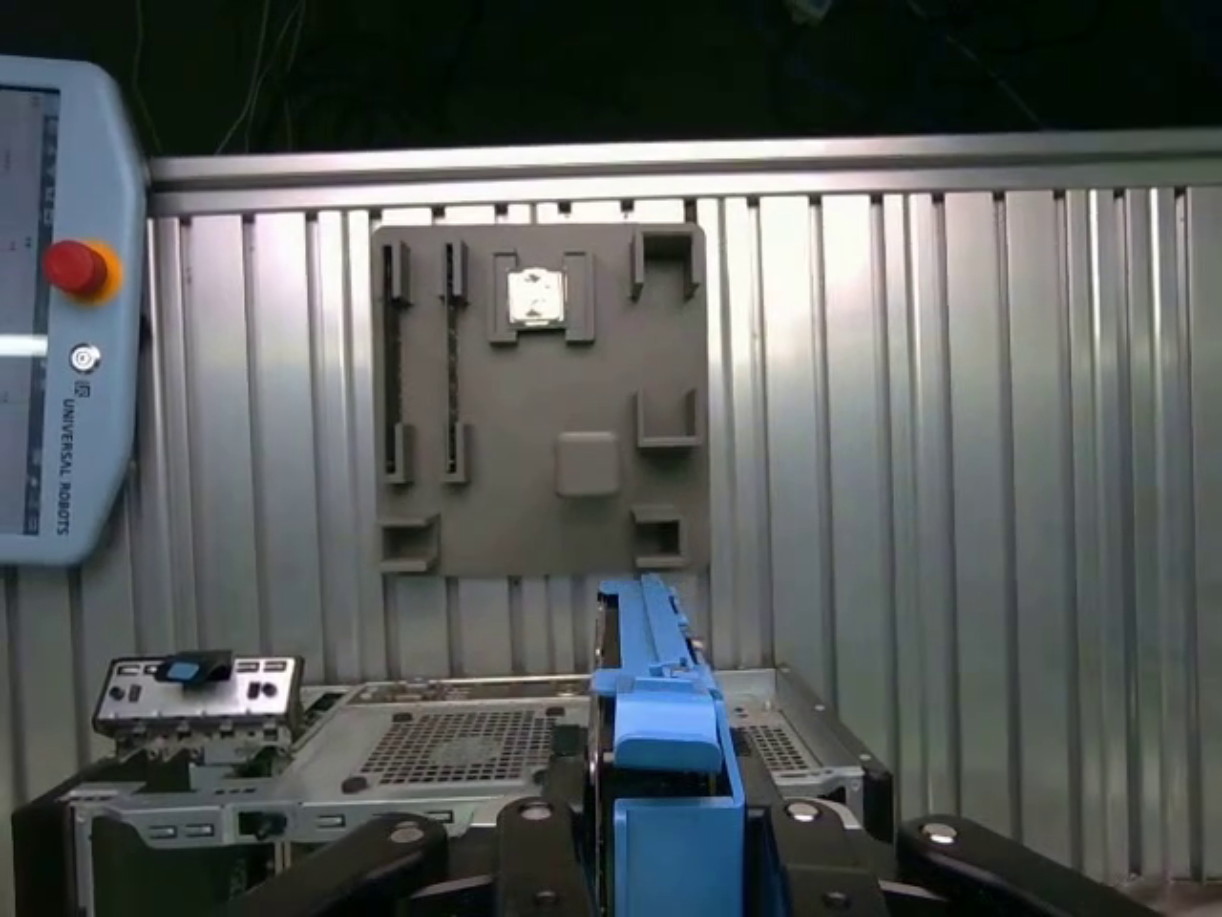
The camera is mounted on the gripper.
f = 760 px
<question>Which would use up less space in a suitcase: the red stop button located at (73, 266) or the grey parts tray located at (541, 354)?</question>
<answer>The red stop button</answer>
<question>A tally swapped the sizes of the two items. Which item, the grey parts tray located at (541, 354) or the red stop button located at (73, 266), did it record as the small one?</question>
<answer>The grey parts tray</answer>
